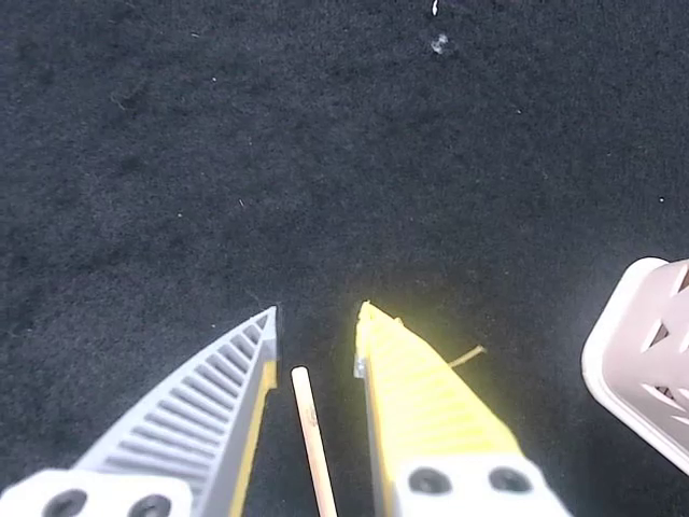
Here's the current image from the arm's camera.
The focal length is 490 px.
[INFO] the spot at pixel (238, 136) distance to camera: 193 mm
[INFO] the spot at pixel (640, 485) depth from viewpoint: 204 mm
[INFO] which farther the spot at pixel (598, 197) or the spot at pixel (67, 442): The spot at pixel (598, 197)
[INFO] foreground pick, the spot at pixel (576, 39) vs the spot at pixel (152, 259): The spot at pixel (152, 259)
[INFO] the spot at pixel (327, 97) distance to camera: 203 mm
